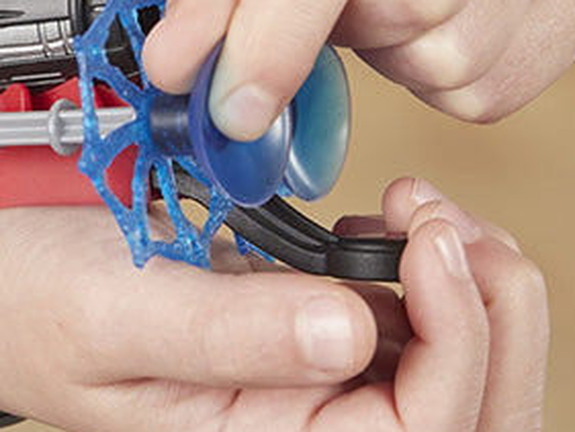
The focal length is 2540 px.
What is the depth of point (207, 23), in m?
0.480
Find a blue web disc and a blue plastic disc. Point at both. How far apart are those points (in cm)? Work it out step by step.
Blue web disc: pixel (138, 138), depth: about 49.6 cm
Blue plastic disc: pixel (238, 154), depth: about 49.5 cm
Gap across the image: about 2.0 cm
Depth gap = 49.6 - 49.5 = 0.1 cm
Total distance = sqrt(gap across the image^2 + depth gap^2) = sqrt(2.0^2 + 0.1^2) = 2.0 cm
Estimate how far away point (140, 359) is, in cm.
49.4
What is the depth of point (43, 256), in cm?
52.1
